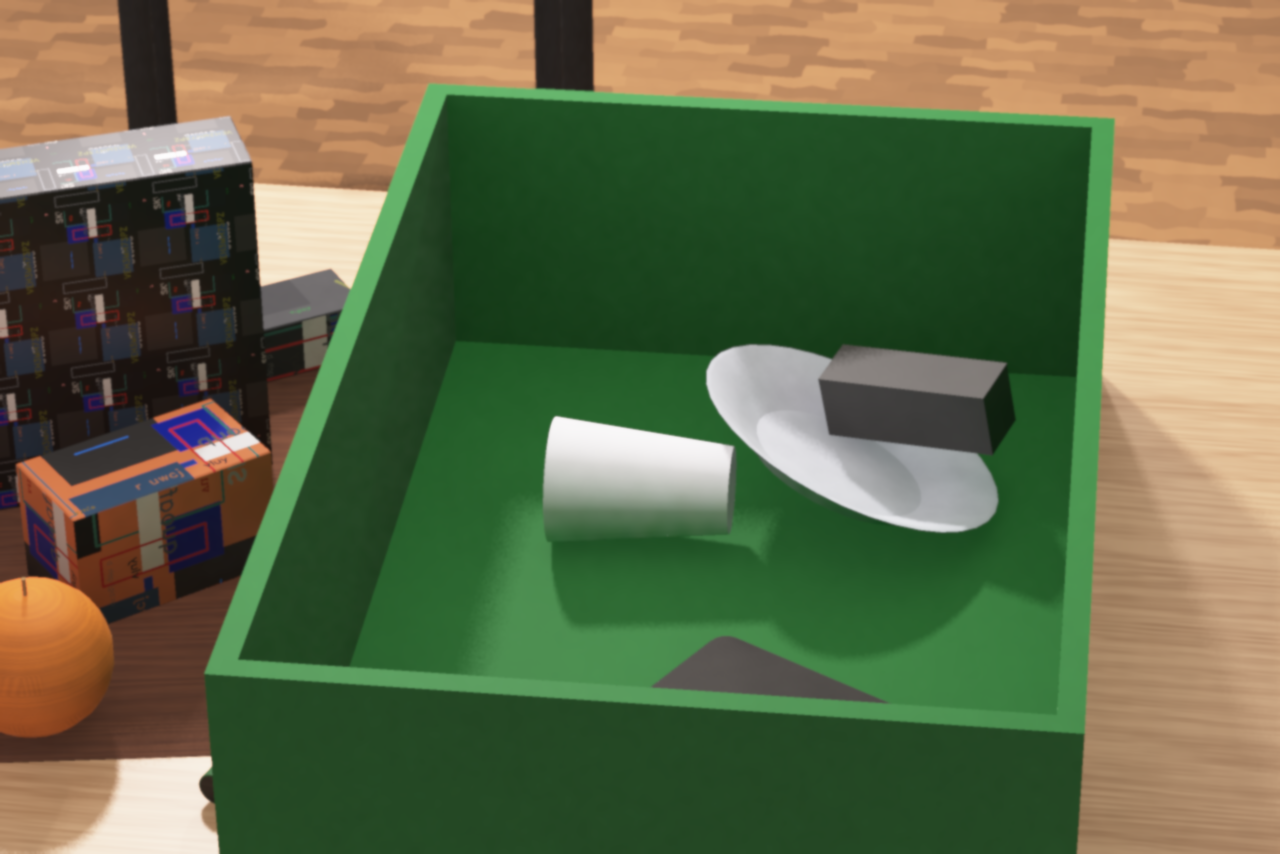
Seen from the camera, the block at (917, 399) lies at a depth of 2.2 metres.
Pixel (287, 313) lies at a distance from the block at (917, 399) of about 0.4 metres.
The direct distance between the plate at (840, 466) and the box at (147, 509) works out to 0.4 metres.
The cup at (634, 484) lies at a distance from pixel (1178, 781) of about 0.3 metres.
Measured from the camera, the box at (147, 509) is 2.1 metres away.
